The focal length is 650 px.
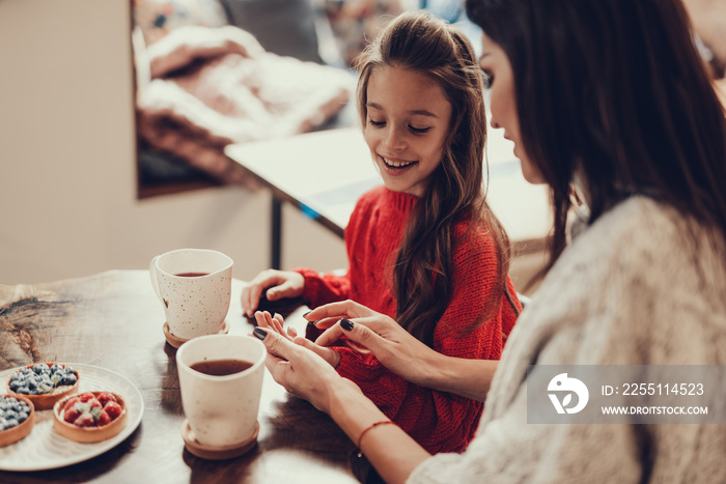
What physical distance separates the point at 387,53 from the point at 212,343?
0.63m

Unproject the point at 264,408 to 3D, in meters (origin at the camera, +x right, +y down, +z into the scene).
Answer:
(-0.13, 0.22, 0.86)

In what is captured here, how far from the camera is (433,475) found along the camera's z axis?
724mm

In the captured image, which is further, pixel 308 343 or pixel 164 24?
pixel 164 24

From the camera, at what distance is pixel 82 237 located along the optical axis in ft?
7.97

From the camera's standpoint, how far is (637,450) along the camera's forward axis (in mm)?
651

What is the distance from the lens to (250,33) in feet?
8.50

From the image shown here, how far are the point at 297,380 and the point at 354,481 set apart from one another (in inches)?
7.0

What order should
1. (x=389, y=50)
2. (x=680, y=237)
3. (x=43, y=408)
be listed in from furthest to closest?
1. (x=389, y=50)
2. (x=43, y=408)
3. (x=680, y=237)

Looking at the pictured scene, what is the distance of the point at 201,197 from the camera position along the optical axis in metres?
2.68

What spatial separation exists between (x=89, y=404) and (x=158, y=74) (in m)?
1.89

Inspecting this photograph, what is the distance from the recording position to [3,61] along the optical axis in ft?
6.80

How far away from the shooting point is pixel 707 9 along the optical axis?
3188mm

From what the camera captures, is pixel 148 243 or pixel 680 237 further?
pixel 148 243

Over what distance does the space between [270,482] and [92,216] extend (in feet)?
6.43

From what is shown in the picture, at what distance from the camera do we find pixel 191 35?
2449 millimetres

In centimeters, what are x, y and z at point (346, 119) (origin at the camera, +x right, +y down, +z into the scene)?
(-7, -55, 292)

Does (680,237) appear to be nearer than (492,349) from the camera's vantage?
Yes

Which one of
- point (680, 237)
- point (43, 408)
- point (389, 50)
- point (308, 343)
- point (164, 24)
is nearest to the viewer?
point (680, 237)

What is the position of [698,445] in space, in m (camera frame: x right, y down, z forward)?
(0.34, 0.20, 0.65)

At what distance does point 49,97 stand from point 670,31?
208cm

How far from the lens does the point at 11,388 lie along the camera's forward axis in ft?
2.70

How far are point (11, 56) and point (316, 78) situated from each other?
46.3 inches
